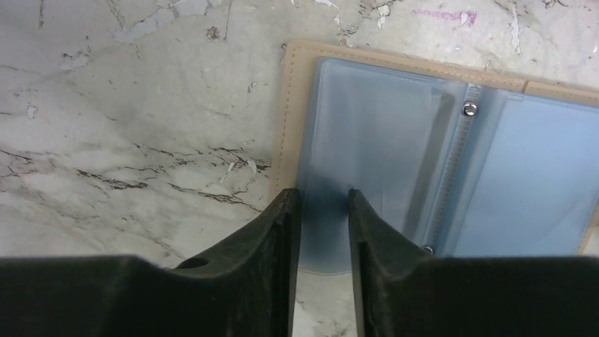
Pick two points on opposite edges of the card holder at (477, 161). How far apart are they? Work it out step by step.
Actual size ≈ 14.3 cm
Opposite edges: (299, 160), (592, 211)
Apparent size = √((592 - 299)² + (211 - 160)²) = 297 px
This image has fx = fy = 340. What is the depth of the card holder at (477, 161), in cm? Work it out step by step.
Depth = focal length × actual size / apparent size = 340 × 14.3 / 297 = 16.4 cm
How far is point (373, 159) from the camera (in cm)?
15.3
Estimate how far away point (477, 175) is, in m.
0.154
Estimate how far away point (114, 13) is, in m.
0.133
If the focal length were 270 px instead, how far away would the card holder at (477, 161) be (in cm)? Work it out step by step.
Depth = focal length × actual size / apparent size = 270 × 14.3 / 297 = 13.0 cm
